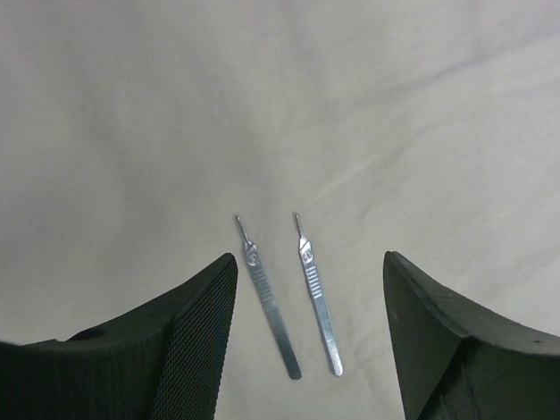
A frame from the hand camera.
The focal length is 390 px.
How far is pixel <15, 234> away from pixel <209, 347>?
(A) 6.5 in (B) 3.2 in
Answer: A
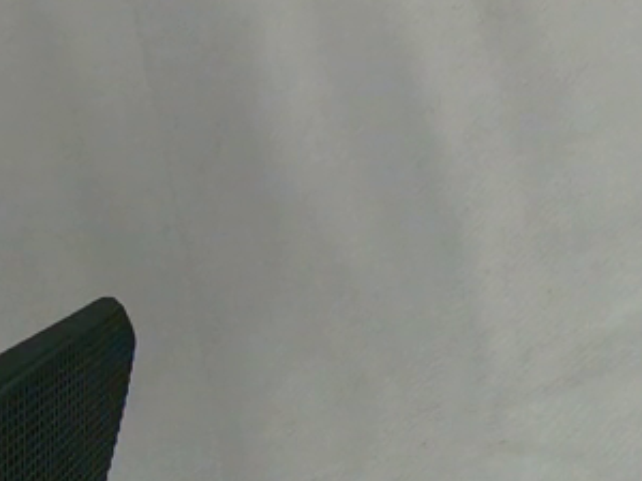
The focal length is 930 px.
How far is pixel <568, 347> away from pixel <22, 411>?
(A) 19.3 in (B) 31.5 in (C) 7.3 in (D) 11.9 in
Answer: C
